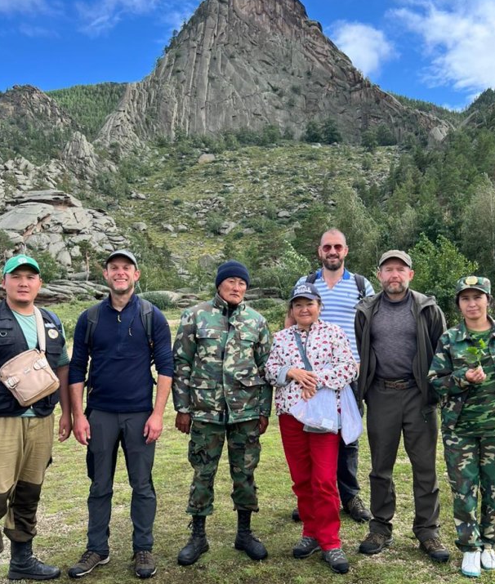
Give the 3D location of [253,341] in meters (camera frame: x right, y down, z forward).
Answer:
(0.05, 0.37, 3.71)

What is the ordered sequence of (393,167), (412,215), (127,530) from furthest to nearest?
(393,167) > (412,215) > (127,530)

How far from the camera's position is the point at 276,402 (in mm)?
3659

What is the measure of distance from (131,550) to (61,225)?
5686cm

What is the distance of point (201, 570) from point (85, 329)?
1.88m

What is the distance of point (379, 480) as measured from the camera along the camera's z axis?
3.82 metres

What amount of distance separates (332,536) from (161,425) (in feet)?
4.75

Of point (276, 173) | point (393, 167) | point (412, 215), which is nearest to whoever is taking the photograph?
point (412, 215)

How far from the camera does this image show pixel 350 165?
73.0 meters

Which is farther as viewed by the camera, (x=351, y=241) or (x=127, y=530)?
(x=351, y=241)

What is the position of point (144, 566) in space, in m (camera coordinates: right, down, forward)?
(-0.70, 1.87, 3.38)

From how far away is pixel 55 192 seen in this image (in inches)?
2337

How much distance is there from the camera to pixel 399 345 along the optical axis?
3775 mm

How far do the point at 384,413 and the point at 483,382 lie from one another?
0.76 m

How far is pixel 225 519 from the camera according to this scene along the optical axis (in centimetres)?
435

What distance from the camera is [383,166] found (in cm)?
7110

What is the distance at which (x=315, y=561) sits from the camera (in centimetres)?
357

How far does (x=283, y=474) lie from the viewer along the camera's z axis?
559 cm

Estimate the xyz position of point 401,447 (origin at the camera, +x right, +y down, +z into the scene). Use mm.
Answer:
(2040, 2050, 6539)

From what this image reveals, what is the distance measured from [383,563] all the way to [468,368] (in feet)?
4.95

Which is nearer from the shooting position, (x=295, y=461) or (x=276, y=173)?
(x=295, y=461)

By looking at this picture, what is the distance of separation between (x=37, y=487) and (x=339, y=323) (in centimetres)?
264

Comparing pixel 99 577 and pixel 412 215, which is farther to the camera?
pixel 412 215
